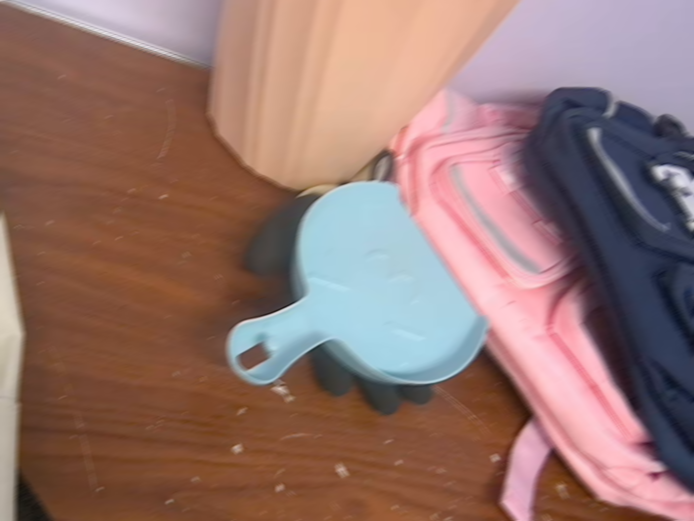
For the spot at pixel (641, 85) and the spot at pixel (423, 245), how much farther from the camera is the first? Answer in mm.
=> 221
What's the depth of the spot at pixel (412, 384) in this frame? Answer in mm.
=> 377
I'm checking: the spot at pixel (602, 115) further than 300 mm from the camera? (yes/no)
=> yes
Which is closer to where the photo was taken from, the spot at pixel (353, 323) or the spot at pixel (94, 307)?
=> spot at pixel (94, 307)
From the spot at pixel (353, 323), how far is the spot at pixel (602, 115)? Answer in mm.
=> 297
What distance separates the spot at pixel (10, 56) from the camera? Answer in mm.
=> 363
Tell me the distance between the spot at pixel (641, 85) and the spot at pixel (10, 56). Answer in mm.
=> 616
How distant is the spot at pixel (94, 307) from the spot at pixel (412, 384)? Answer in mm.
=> 219
